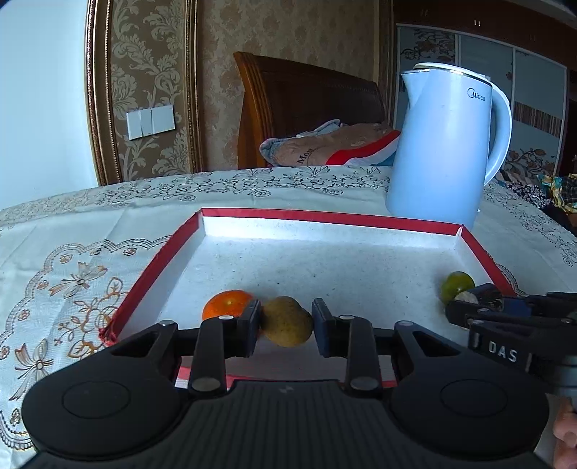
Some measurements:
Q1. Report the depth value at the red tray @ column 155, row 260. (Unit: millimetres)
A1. 216mm

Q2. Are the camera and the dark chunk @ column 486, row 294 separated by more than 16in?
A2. no

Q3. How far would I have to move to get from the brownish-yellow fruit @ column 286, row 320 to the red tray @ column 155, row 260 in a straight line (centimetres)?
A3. 14.2cm

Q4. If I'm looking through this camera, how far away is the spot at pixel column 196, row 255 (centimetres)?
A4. 27.5cm

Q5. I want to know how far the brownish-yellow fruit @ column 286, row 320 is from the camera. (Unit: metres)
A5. 0.134m

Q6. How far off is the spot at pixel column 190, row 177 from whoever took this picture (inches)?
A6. 19.4in

